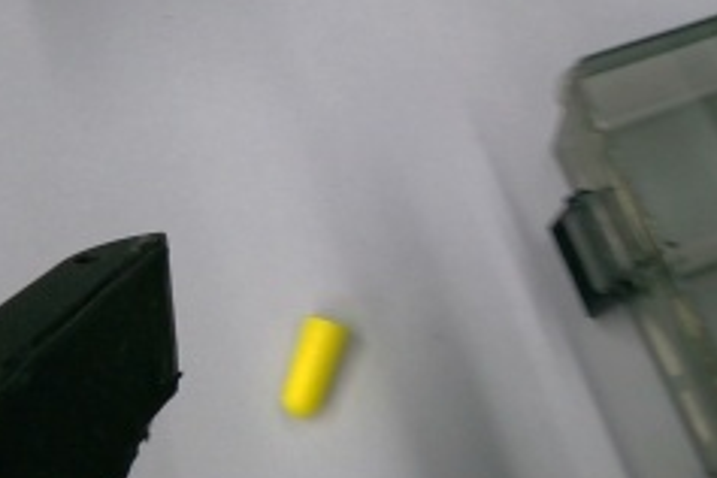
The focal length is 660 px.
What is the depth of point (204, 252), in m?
0.184
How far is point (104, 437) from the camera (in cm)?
7.0
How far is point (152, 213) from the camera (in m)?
0.189
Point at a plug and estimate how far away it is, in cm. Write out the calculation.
Pixel: (316, 367)
Edge pixels: (296, 417), (329, 319)
Span in pixels = sqrt((329 - 296)^2 + (417 - 319)^2) = 103 px
Actual span: about 2.5 cm
Depth = focal length * actual span / span in pixels = 660 * 2.5 / 103 = 16.0 cm
